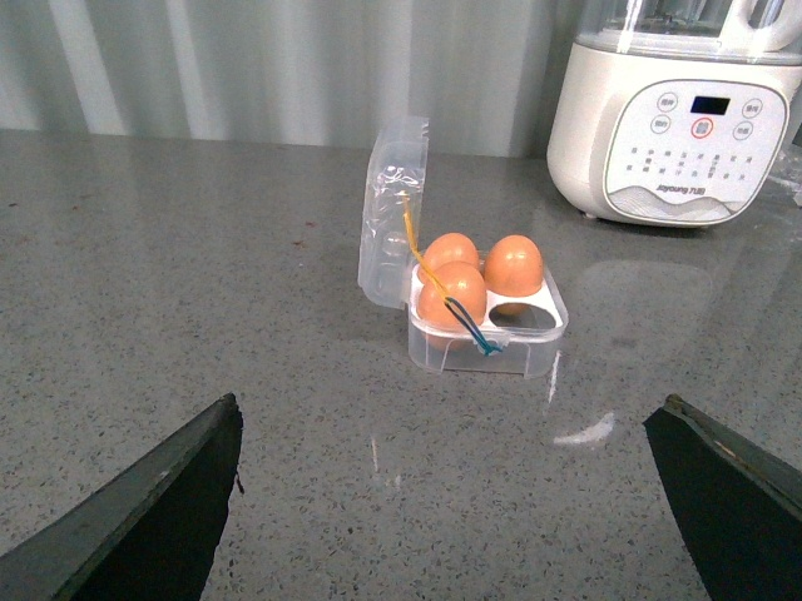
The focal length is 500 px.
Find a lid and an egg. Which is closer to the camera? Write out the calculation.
Lid: pixel (396, 168), depth ~ 26.0 cm
Egg: pixel (514, 263), depth ~ 33.4 cm
Depths: 26.0 < 33.4
Closer to the camera: lid
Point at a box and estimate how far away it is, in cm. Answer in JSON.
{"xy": [528, 337], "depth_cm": 30.1}
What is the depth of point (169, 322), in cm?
35.2
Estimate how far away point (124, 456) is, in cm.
25.2
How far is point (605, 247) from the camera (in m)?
0.49
